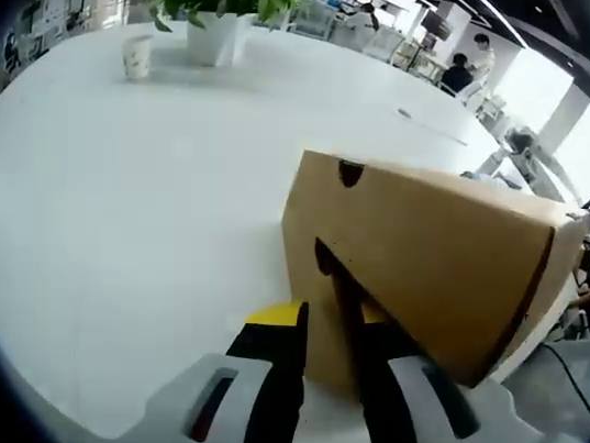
- Depth reading at the point at [396, 109]? Roughly is fine.
- approximately 0.49 m
- Which is farther out, the point at [455, 68] or the point at [229, 257]?
- the point at [455, 68]
- Please tell me the depth of the point at [314, 56] as seen from the camera. Roughly is fine.
- approximately 0.59 m
